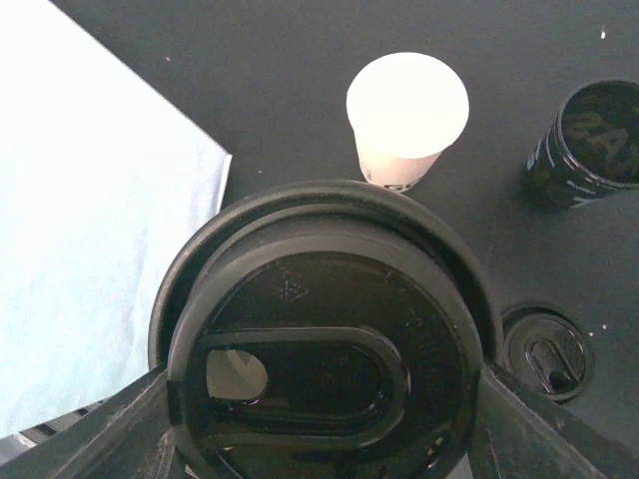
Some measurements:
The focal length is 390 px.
depth at pixel (407, 292) = 8.7 centimetres
pixel (511, 398) depth estimate = 7.5 centimetres
range pixel (407, 292) to pixel (511, 398) = 2.8 centimetres
closer to viewer pixel (257, 106) vs pixel (532, 269) = pixel (532, 269)
depth order pixel (112, 38) vs pixel (328, 278) - farther = pixel (112, 38)
sensor-to-pixel (283, 250) distance = 8.2 centimetres
distance between pixel (328, 278) and pixel (532, 269) = 33.6 centimetres
